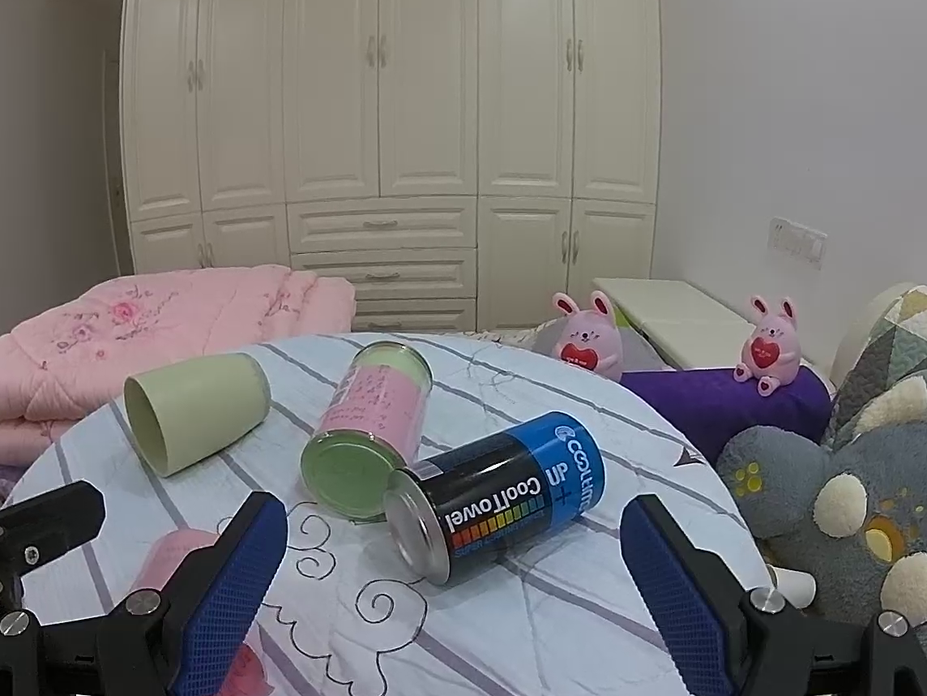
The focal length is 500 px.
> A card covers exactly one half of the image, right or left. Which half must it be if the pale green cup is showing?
Right
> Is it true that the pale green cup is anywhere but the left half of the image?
No
